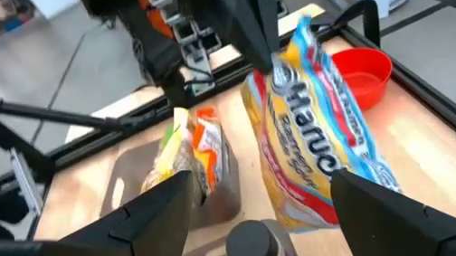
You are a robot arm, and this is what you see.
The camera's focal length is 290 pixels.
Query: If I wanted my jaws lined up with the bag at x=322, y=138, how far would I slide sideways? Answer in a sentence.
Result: With respect to the gripper tips, the lateral displacement of the bag at x=322, y=138 is 0.034 m to the right.
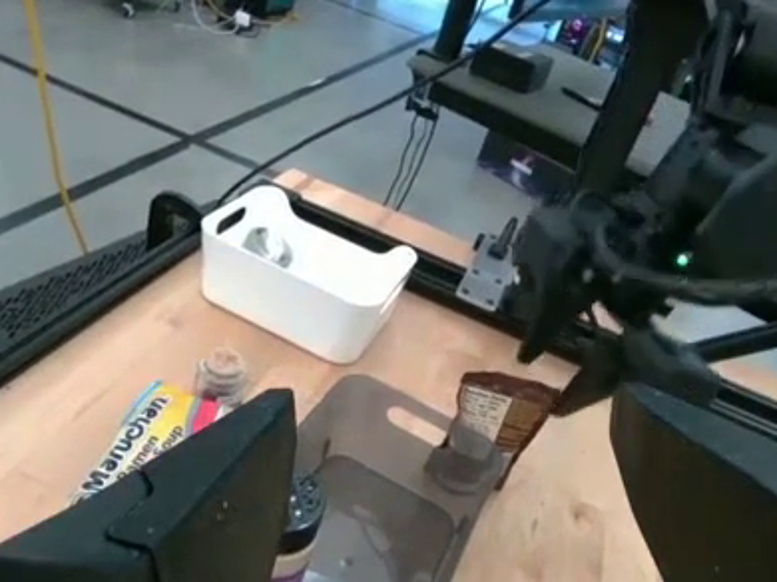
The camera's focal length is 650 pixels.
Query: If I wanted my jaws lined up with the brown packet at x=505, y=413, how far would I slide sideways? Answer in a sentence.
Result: With respect to the gripper tips, the lateral displacement of the brown packet at x=505, y=413 is 0.078 m to the right.
